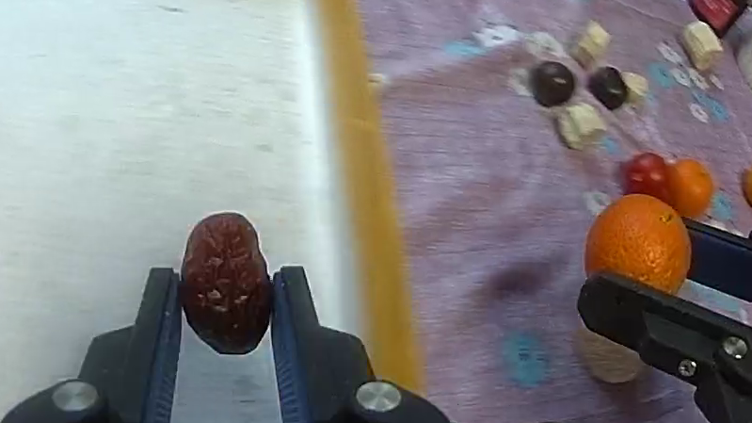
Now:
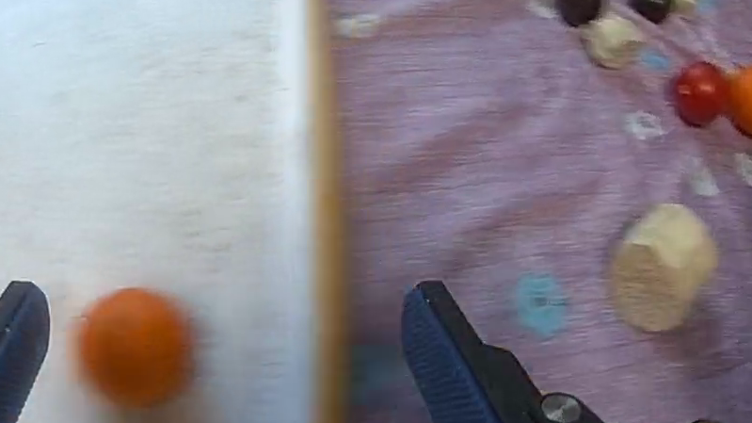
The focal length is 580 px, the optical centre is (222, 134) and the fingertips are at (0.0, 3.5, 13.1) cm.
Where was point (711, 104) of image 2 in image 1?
[655, 190]
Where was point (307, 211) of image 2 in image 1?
[343, 275]
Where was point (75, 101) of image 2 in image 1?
[86, 129]
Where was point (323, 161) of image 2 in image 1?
[363, 224]
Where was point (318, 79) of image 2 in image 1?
[352, 137]
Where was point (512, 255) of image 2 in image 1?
[503, 316]
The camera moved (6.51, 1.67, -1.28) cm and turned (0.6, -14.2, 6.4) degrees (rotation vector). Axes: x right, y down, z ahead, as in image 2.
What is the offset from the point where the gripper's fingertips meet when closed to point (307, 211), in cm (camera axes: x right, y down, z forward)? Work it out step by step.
Same point in image 1: (343, 275)
Lens distortion: small
With the camera's turn undone = (343, 275) rotated by (-0.6, 14.2, -6.4) degrees = (523, 271)
Parallax in x = 523 - 307 = 216 px
Pixels from centre = 523 - 222 = 301 px
Depth = (focal length * move right - pixels from centre * move ahead) / parallax = (580 * 6.51 - 301 * (-1.28)) / 216 = (3775.8 - (-385.28)) / 216 = 4161.08 / 216 = 19.3 cm
Right of the camera = (x - centre x) * depth / focal length = (307 - 222) * 19.3 / 580 = 2.8 cm
Down from the camera = (y - centre y) * depth / focal length = (211 - 134) * 19.3 / 580 = 2.6 cm
Offset = (right, down, depth) - fingertips = (2.8, 2.6, 19.3) - (0.0, 3.5, 13.1) = (2.8, -0.9, 6.2) cm
Would the fingertips close on that exact spot? no
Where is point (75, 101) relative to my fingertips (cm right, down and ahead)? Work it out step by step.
Same point in image 1: (86, 129)
Lens distortion: small
With the camera's turn undone = (86, 129) rotated by (-0.6, 14.2, -6.4) degrees = (232, 142)
Parallax in x = 232 - 75 = 157 px
Pixels from centre = 232 - 222 = 10 px
Depth = (focal length * move right - pixels from centre * move ahead) / parallax = (580 * 6.51 - 10 * (-1.28)) / 157 = (3775.8 - (-12.8)) / 157 = 3788.6 / 157 = 24.1 cm
Right of the camera = (x - centre x) * depth / focal length = (75 - 222) * 24.1 / 580 = -6.1 cm
Down from the camera = (y - centre y) * depth / focal length = (101 - 134) * 24.1 / 580 = -1.4 cm
Offset = (right, down, depth) - fingertips = (-6.1, -1.4, 24.1) - (0.0, 3.5, 13.1) = (-6.1, -4.9, 11.0) cm
Would the fingertips close on that exact spot? no
